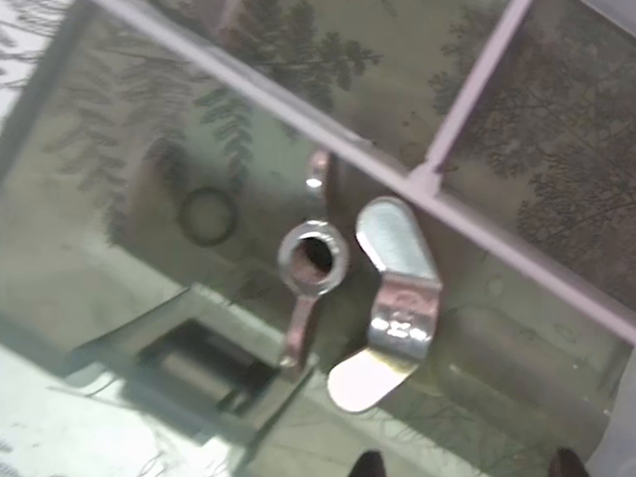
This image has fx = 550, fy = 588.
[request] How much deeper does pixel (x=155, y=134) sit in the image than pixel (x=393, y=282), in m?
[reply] 0.030
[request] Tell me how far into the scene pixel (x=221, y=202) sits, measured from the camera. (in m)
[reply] 0.168
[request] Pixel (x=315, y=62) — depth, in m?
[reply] 0.158
